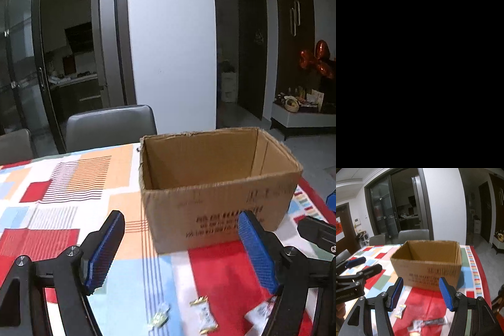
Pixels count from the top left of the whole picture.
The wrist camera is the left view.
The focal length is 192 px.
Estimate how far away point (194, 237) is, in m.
0.283
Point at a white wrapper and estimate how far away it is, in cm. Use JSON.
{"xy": [258, 316], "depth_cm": 18.8}
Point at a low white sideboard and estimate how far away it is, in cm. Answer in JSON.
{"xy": [314, 119], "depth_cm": 202.3}
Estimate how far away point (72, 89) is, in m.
2.823
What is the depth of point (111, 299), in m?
0.229
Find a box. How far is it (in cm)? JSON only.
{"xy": [215, 188], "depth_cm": 22.6}
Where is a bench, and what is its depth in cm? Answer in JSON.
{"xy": [28, 225], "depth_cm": 34.1}
